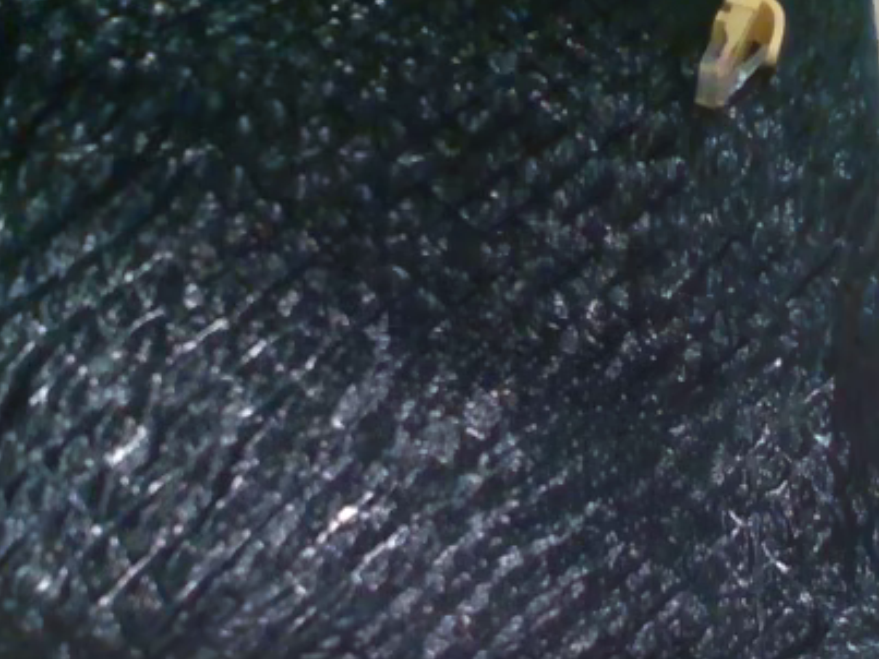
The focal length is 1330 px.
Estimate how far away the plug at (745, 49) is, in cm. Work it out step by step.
Real span: about 1.6 cm
Endpoints: (709, 38), (778, 59)
Apparent span = sqrt((778 - 709)^2 + (59 - 38)^2) = 72 px
Depth = focal length * real span / apparent span = 1330 * 1.6 / 72 = 29.6 cm
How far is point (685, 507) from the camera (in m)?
0.250
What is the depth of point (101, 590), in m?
0.227
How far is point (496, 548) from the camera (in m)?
0.240
